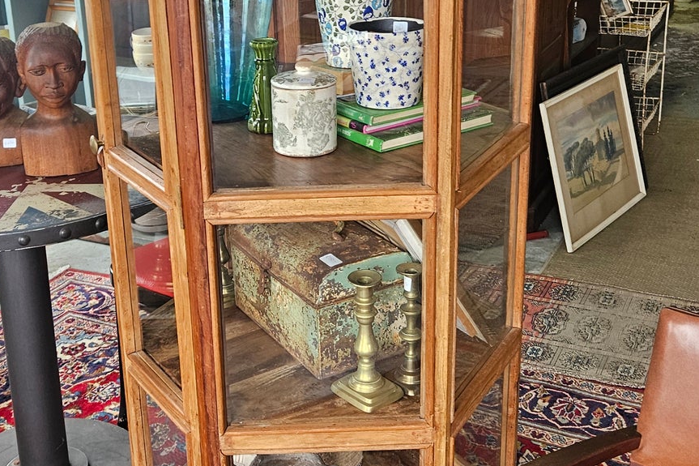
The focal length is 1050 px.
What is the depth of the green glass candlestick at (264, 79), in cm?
180.6
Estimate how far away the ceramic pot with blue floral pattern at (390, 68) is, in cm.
171.7
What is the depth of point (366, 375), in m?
1.854
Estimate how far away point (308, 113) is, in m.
1.733
